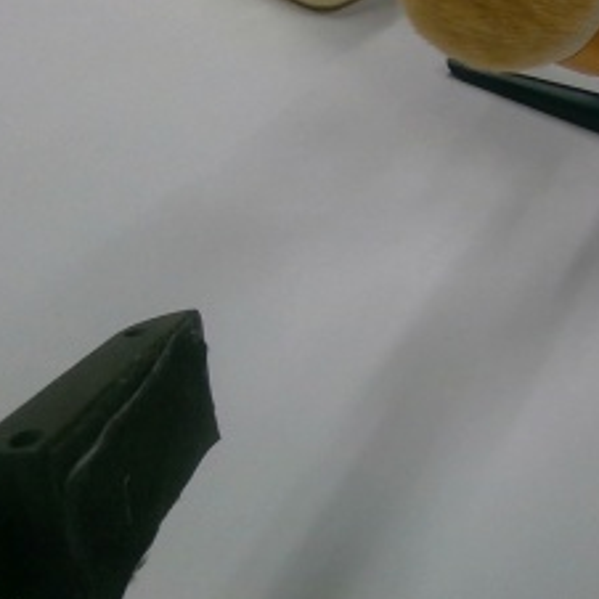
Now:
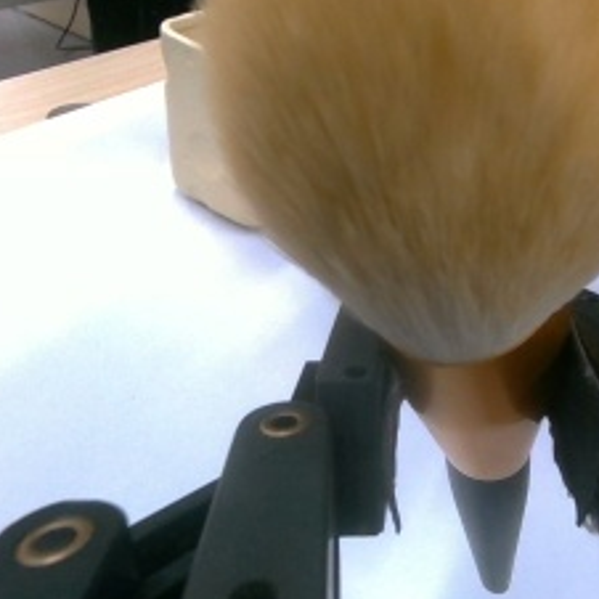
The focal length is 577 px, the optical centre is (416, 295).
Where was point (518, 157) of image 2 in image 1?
moved
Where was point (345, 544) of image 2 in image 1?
[423, 310]
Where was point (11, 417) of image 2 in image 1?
[58, 162]
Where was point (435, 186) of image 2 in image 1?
moved
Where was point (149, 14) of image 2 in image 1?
out of view
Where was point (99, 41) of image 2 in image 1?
out of view
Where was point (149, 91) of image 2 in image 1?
out of view
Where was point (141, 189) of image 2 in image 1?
out of view
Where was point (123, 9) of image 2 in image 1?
out of view
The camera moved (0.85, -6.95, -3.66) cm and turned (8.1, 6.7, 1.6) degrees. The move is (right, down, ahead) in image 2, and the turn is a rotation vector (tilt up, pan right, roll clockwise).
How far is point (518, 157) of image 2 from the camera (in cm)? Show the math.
Same point in image 1: it moved, so can't triangulate
Estimated depth ≈ 5.3 cm
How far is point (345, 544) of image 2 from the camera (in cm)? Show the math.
Same point in image 1: (423, 310)
Lens distortion: small
With the camera's turn undone = (423, 310) rotated by (-8.1, -6.7, -1.6) degrees = (356, 394)
Shift in y = 394 − 544 = -150 px
Pixels from centre = 394 − 295 = 99 px
Depth = (focal length × move down − pixels from centre × move ahead) / shift = (577 × (-6.95) − 99 × (-3.66)) / (-150) = (-4010.15 − (-362.34)) / (-150) = -3647.81 / (-150) = 24.3 cm
